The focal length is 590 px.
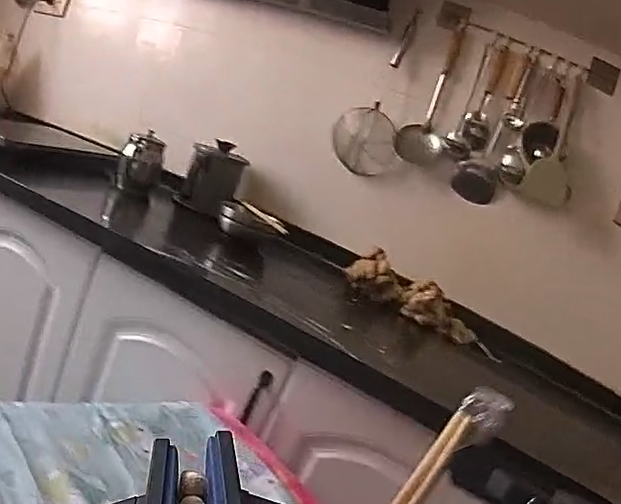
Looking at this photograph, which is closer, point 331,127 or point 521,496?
point 521,496

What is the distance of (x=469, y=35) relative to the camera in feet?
4.21

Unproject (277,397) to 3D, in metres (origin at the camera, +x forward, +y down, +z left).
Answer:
(0.860, 0.215, 0.046)

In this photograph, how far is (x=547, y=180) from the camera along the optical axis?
3.855ft

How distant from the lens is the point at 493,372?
41.55 inches

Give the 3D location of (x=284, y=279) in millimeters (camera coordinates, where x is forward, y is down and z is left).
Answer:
(1063, 49, 46)

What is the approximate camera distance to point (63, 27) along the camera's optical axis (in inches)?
65.46

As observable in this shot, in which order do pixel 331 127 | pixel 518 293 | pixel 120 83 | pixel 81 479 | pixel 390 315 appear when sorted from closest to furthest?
1. pixel 81 479
2. pixel 390 315
3. pixel 518 293
4. pixel 331 127
5. pixel 120 83

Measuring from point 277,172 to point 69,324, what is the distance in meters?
0.66

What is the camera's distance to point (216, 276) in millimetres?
904

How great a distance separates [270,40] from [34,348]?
36.81 inches

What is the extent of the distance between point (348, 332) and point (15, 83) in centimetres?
146.6

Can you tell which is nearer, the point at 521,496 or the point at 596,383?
the point at 521,496

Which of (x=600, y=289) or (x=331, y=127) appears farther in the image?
(x=331, y=127)

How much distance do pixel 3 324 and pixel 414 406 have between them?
807 mm

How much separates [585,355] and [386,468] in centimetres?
66.4

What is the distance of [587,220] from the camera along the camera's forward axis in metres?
1.21

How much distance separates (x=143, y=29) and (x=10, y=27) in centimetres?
55.5

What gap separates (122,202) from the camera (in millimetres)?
1149

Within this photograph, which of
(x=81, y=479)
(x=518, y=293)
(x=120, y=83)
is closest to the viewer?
(x=81, y=479)

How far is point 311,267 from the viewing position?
49.55 inches

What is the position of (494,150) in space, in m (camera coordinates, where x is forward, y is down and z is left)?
(1.266, -0.229, -0.415)

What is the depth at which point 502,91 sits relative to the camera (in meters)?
1.26
